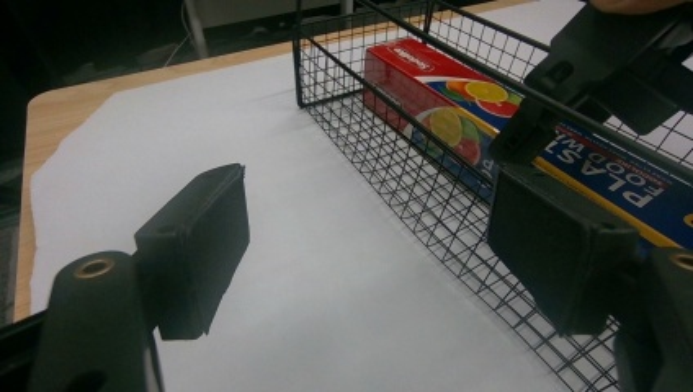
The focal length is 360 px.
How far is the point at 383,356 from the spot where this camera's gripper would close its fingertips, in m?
0.114

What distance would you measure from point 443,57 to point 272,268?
22.2 centimetres

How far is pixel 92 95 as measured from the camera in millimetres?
378

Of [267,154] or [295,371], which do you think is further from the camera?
[267,154]

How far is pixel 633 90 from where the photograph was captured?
179mm

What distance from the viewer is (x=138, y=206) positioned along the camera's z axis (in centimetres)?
24.8

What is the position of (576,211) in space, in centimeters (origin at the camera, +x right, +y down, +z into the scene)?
(4.9, 0.3, 7.5)

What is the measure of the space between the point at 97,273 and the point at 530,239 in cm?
9.4

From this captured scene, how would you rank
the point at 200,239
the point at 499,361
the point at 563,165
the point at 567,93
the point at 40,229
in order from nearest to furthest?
1. the point at 200,239
2. the point at 567,93
3. the point at 499,361
4. the point at 563,165
5. the point at 40,229

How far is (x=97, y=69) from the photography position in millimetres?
1764

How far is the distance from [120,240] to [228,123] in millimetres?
140

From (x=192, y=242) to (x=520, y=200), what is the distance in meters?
0.078

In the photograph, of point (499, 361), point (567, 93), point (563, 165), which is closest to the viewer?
point (567, 93)

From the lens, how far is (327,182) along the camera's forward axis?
0.271 metres

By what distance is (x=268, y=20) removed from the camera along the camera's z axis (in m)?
2.080

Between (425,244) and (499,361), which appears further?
(425,244)

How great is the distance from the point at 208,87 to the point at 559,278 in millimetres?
371

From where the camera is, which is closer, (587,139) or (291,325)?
(291,325)

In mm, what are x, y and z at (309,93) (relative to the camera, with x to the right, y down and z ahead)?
(-37, -103, 356)

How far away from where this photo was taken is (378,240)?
0.233 metres

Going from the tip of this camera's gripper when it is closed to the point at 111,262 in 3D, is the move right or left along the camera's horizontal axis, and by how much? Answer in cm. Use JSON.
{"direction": "left", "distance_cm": 4.9}

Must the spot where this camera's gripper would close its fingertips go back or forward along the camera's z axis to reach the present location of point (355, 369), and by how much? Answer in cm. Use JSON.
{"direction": "forward", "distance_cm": 6.7}

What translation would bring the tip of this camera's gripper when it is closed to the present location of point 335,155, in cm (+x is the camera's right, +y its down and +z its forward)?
(-1.4, -2.9, 18.6)

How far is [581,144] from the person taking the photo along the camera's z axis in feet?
0.711

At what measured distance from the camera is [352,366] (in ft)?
0.579

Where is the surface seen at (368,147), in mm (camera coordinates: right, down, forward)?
(19, -41, 302)

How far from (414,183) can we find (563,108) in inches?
5.80
